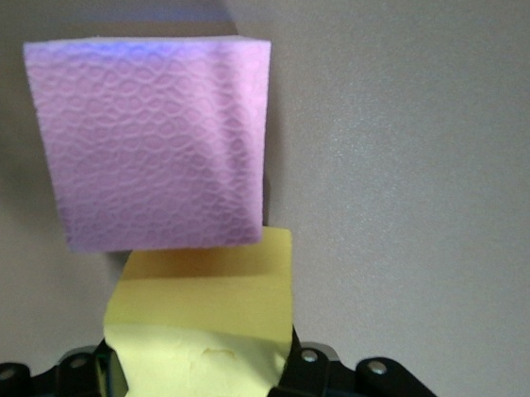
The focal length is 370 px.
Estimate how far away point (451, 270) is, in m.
0.191
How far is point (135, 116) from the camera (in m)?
0.094
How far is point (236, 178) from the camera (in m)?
0.102
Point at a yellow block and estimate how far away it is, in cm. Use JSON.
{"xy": [200, 318], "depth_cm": 11.3}
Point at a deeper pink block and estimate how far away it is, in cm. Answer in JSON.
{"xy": [154, 122], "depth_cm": 9.5}
